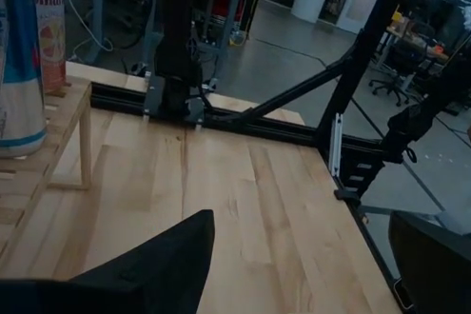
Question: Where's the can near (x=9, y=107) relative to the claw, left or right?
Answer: Left.

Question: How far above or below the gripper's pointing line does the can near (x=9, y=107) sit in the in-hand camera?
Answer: Up: 2.5 cm.

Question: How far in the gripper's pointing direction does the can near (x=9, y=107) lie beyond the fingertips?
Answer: Around 12.5 cm.

